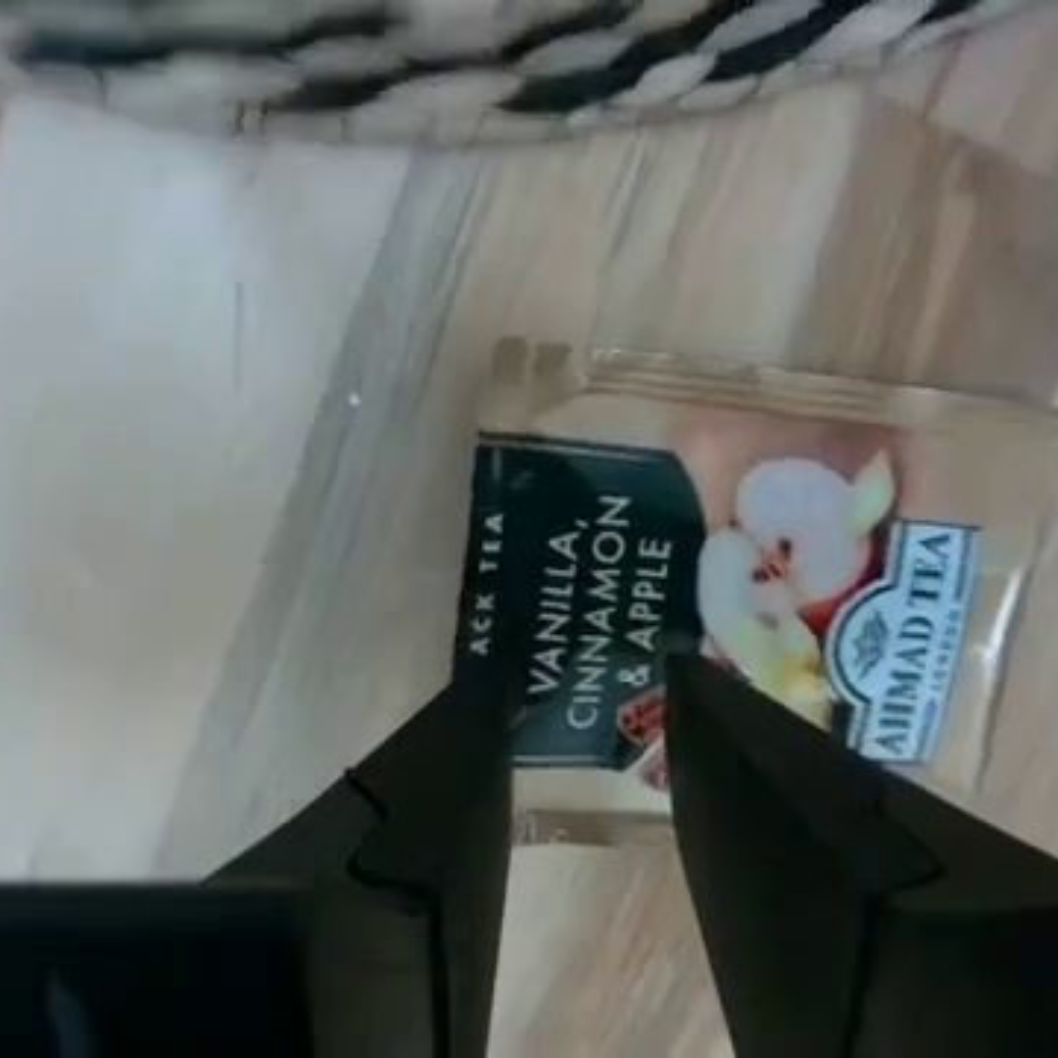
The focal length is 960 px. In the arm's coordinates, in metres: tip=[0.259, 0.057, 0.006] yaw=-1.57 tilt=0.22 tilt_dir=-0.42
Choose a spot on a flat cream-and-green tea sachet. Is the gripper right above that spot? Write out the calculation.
Flat cream-and-green tea sachet: pixel (765, 601)
Going straight down, the gripper lands at: (576, 669)
Offset right in the picture ≈ 0.025 m
Offset up in the picture ≈ 0.009 m
Picture right, in the arm's axes = (cos(yaw), sin(yaw)) = (cos(-1.57), sin(-1.57)) = (0.001, -1.000)
Picture up, in the arm's axes = (-sin(yaw), cos(yaw)) = (1.000, 0.001)
Move = offset right × picture right + offset up × picture up = 0.025 × (0.001, -1.000) + 0.009 × (1.000, 0.001) = (0.009, -0.025) m
Goal = tip + move = (0.259, 0.057) + (0.009, -0.025) = (0.268, 0.032) m
Length of the move = √(0.009² + (-0.025)²) = 0.027 m
Lined up (within 0.02 m)? 0.027 ≥ 0.02, so no
